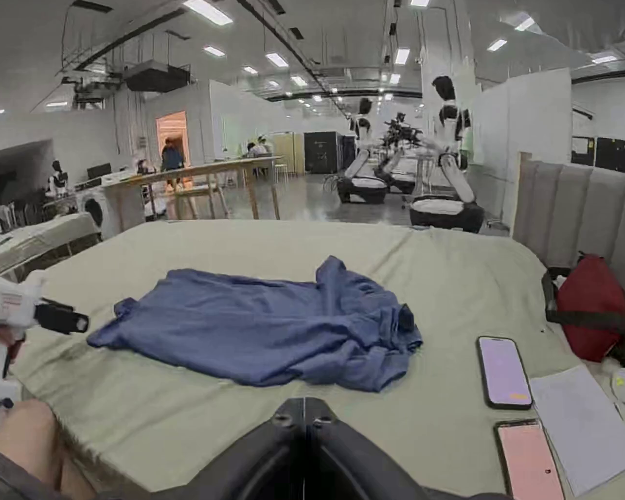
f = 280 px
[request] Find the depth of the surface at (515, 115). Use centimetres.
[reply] 225.3 centimetres.
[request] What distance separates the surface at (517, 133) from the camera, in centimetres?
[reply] 229.7 centimetres.
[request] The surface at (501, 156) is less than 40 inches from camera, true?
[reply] No.
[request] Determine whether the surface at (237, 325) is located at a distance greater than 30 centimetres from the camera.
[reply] Yes.
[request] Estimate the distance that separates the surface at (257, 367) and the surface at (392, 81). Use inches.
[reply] 357.0 inches.
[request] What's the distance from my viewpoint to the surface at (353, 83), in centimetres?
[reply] 778.2 centimetres.
